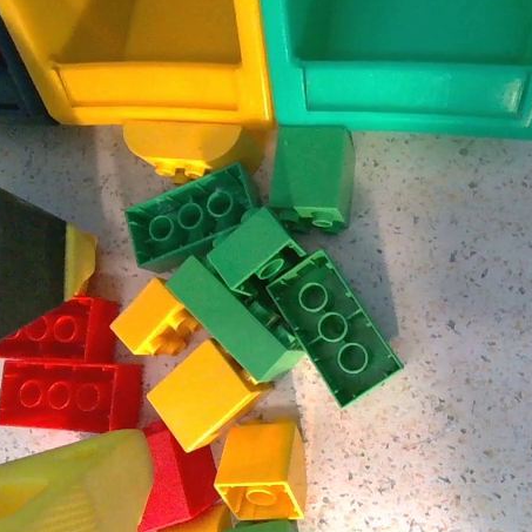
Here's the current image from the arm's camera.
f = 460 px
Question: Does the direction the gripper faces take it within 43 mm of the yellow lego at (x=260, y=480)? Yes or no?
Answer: No

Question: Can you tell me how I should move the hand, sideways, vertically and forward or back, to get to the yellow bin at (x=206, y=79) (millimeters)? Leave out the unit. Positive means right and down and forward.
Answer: (-61, -63, 156)

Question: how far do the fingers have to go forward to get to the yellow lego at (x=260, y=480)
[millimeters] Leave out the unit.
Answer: 63

